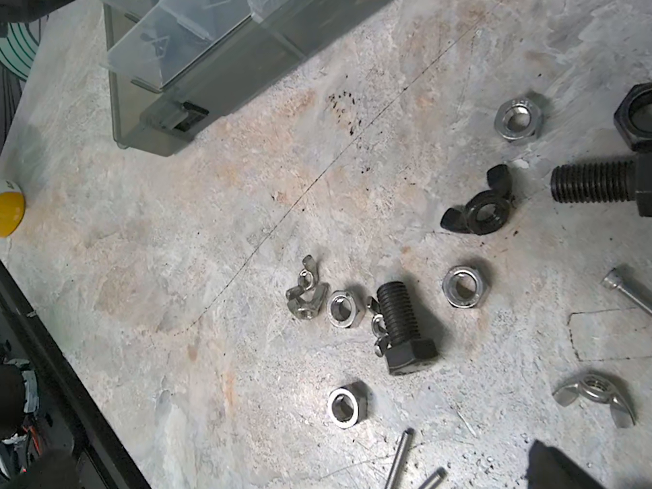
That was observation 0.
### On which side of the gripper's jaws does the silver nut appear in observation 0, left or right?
Right

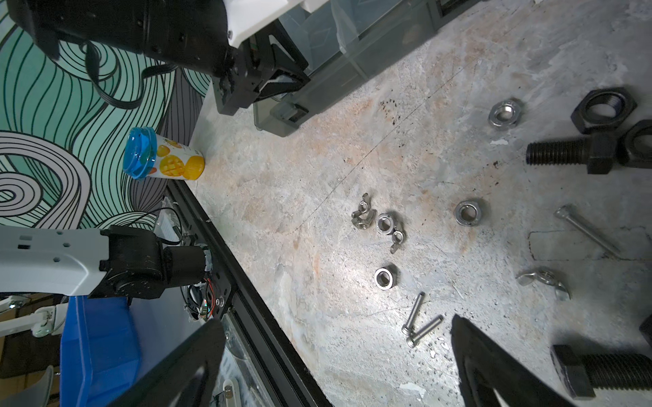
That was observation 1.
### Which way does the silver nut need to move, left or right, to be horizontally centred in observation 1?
Left

